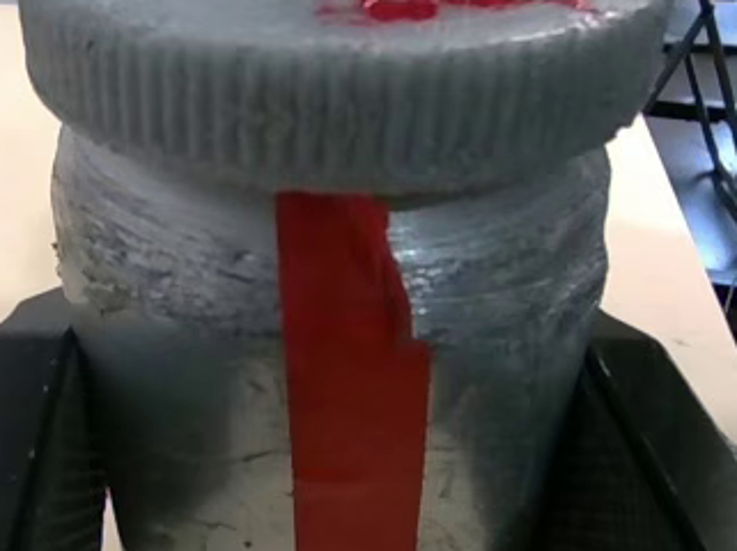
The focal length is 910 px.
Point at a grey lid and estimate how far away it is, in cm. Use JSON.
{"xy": [198, 40], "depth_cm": 5.5}
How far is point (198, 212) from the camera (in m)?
0.06
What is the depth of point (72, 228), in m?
0.07
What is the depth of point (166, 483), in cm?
7.3
